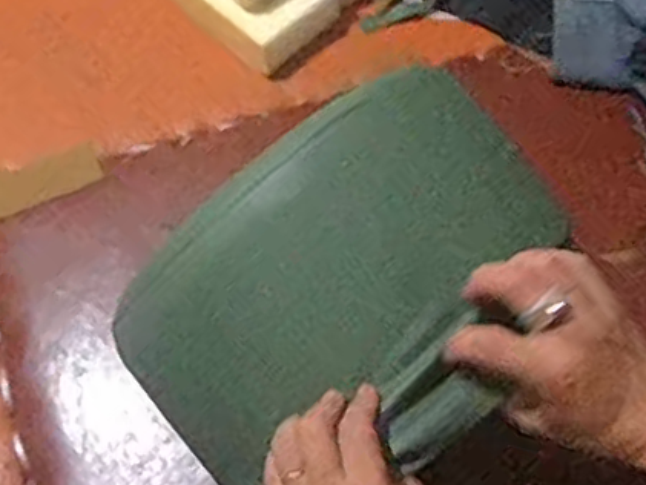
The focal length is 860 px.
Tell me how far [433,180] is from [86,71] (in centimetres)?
52.4

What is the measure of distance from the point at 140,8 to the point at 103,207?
270mm

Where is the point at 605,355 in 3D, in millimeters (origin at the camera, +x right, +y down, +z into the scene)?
(166, 66, 503)

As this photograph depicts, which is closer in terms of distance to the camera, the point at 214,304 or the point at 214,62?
the point at 214,304

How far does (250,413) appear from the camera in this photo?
0.679 meters

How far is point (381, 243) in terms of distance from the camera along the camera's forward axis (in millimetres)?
711

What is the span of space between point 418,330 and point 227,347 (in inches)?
6.11

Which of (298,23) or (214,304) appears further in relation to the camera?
(298,23)

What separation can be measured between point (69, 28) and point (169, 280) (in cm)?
50.9

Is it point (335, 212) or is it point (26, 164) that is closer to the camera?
point (335, 212)

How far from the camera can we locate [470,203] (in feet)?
2.290

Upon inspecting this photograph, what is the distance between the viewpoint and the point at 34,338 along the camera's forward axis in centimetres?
90.0

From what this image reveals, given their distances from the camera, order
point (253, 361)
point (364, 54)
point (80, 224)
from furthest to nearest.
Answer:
point (364, 54)
point (80, 224)
point (253, 361)

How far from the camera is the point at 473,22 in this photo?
1.047 metres

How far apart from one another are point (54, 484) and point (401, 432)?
382 millimetres

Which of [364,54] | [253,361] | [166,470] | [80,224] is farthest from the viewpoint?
[364,54]

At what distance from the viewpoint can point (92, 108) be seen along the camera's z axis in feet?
3.342

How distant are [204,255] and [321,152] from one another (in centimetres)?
12.7

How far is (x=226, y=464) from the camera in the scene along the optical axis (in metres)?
0.664

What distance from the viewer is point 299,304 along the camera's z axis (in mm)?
704

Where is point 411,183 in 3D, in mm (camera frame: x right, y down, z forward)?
(73, -48, 705)

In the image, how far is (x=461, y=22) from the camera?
1045 millimetres

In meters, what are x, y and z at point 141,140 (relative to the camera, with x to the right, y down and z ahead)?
(-0.211, -0.119, 1.010)
